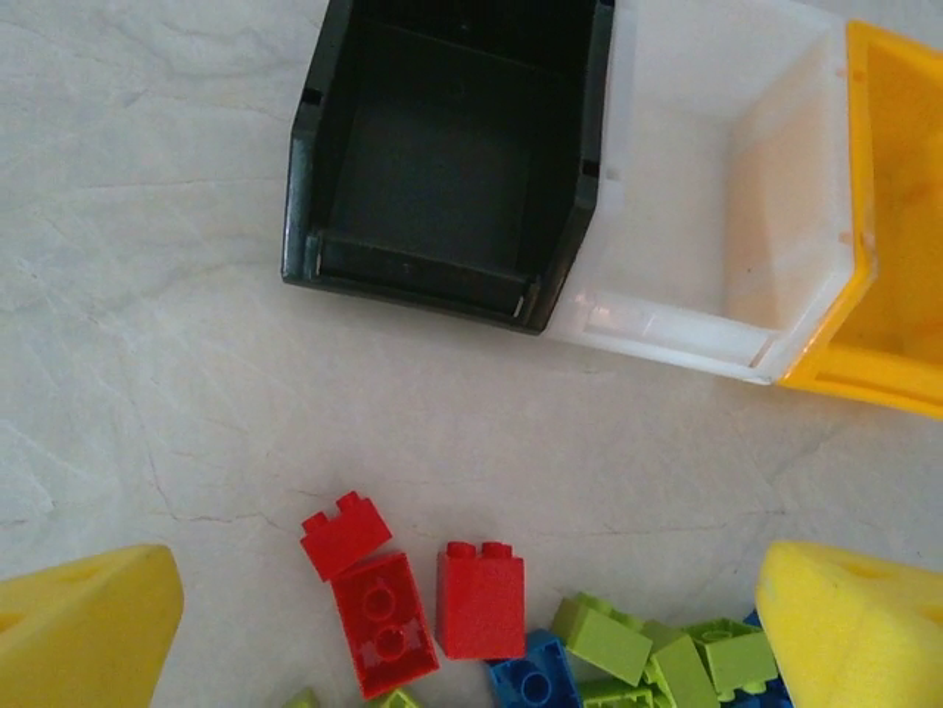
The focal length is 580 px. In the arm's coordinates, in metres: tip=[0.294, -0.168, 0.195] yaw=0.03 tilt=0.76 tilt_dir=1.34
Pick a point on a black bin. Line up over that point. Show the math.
Black bin: at (442, 162)
Where the gripper would land: (378, 543)
Error right in the picture ≈ 0.030 m
Error up in the picture ≈ 0.192 m
Picture right, in the arm's axes = (cos(yaw), sin(yaw)) = (cos(0.03), sin(0.03)) = (1.000, 0.030)
Picture up, in the arm's axes = (-sin(yaw), cos(yaw)) = (-0.030, 1.000)
Move = error right * picture right + error up * picture up = 0.030 * (1.000, 0.030) + 0.192 * (-0.030, 1.000) = (0.024, 0.193) m
Goal = tip + move = (0.294, -0.168) + (0.024, 0.193) = (0.318, 0.025) m
Length of the move = sqrt(0.024^2 + 0.193^2) = 0.194 m
Already lined up (within 0.02 m)? 0.194 >= 0.02, so no
